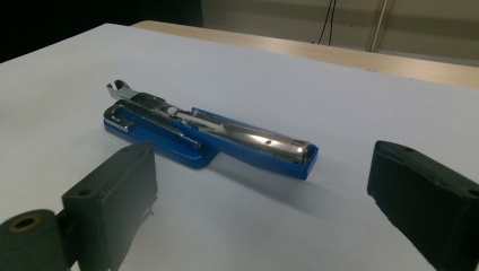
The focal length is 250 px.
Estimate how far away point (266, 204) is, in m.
0.17
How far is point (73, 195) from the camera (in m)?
0.06
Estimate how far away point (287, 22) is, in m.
1.34
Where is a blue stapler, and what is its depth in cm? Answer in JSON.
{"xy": [193, 133], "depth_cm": 19.7}
